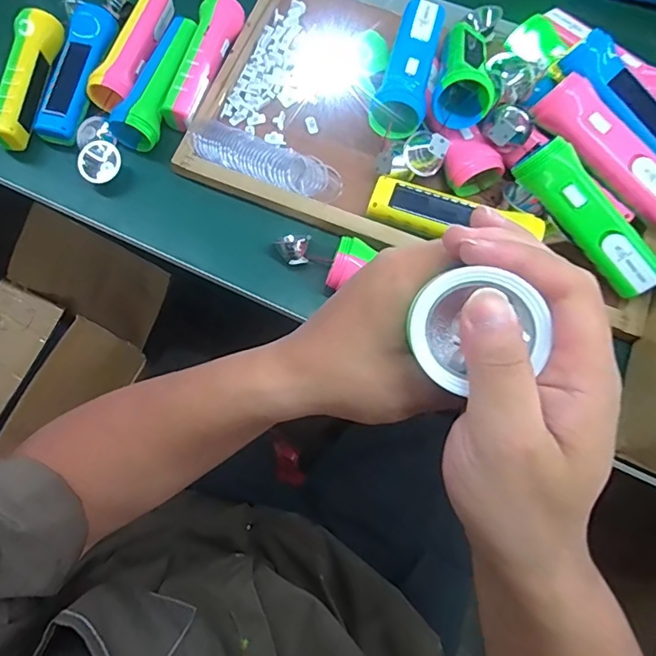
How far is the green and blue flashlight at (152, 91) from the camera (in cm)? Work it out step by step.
Opposite edges: (175, 16), (132, 150)
True span ≈ 15.5 cm
Span in the image = √((175 − 132)² + (150 − 16)²) = 141 px
Focal length ≈ 490 px
Depth = focal length × true span / span in the image = 490 × 15.5 / 141 = 53.9 cm
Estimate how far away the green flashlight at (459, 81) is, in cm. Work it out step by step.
Opposite edges: (472, 26), (447, 128)
True span ≈ 10.7 cm
Span in the image = √((472 − 447)² + (128 − 26)²) = 105 px
Depth = focal length × true span / span in the image = 490 × 10.7 / 105 = 49.9 cm
